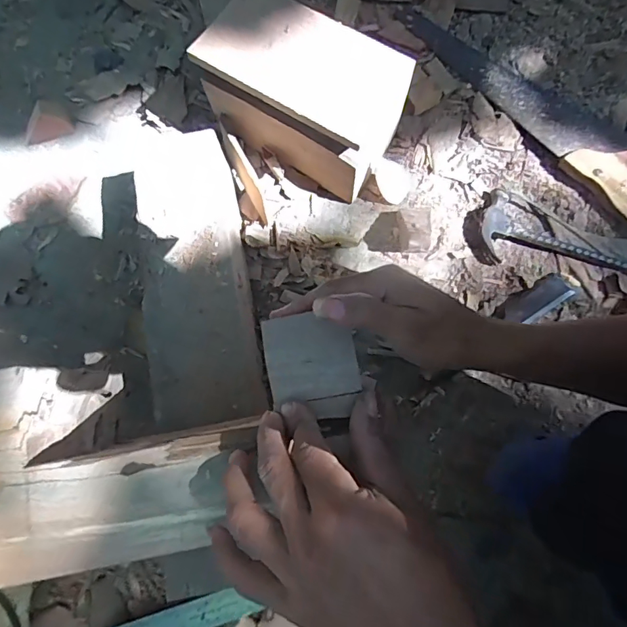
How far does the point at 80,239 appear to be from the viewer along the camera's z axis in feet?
2.220

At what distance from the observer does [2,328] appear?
648mm

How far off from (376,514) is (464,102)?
0.639m

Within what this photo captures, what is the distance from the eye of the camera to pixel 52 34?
736mm

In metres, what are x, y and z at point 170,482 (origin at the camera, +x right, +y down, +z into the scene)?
(-0.093, 0.109, 0.310)

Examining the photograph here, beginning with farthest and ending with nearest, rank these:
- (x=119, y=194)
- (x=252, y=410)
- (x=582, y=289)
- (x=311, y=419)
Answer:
1. (x=119, y=194)
2. (x=582, y=289)
3. (x=252, y=410)
4. (x=311, y=419)

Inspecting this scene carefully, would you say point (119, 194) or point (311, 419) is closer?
point (311, 419)

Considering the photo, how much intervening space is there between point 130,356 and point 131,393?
0.170ft

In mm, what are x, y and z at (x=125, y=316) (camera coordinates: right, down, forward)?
(-269, 3, 658)

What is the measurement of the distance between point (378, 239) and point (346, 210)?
67 millimetres

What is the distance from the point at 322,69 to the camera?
531 mm

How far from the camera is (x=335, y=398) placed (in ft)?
1.021

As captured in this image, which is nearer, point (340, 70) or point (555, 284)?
point (340, 70)

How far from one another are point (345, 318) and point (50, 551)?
9.38 inches

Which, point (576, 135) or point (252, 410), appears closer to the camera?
point (252, 410)

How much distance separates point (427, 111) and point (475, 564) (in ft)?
2.033

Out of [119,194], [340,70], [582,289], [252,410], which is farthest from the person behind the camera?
[119,194]

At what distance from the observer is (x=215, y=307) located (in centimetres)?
50.3

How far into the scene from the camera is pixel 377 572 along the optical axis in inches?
9.11

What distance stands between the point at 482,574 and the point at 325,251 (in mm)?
445

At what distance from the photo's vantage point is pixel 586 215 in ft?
2.043

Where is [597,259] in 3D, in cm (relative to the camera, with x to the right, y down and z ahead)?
(37.7, -7.4, 61.4)

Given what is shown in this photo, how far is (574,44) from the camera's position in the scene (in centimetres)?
68.4
